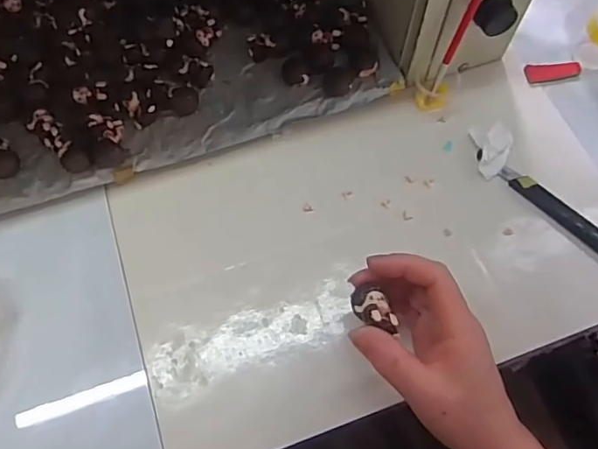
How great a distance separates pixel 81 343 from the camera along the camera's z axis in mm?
410

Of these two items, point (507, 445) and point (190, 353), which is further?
point (190, 353)

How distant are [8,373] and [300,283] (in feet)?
0.708

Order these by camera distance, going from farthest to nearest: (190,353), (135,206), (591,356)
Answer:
(591,356)
(135,206)
(190,353)

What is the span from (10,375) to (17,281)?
6.8 cm

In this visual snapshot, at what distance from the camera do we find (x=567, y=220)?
0.440 metres

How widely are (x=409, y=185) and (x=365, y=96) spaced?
0.303 ft

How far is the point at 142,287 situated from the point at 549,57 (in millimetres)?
427

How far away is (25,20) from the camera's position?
50.1 centimetres

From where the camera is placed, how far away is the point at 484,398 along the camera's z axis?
0.348 metres

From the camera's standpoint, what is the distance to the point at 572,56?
0.511 metres

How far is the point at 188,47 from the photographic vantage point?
484 millimetres

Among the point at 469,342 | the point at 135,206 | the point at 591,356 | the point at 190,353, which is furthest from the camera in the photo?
the point at 591,356

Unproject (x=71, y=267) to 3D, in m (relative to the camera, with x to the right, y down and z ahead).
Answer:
(-0.175, 0.032, 0.430)

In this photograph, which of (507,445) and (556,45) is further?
(556,45)

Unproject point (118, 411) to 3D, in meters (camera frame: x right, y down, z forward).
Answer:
(-0.125, 0.129, 0.393)

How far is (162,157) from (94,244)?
0.288ft

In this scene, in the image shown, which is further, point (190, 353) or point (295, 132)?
point (295, 132)

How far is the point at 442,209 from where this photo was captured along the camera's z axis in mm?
450

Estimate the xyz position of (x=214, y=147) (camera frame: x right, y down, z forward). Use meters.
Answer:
(-0.071, -0.065, 0.466)

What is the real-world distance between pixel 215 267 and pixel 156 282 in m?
0.046

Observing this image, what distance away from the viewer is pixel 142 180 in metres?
0.457

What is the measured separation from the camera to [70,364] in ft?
1.327
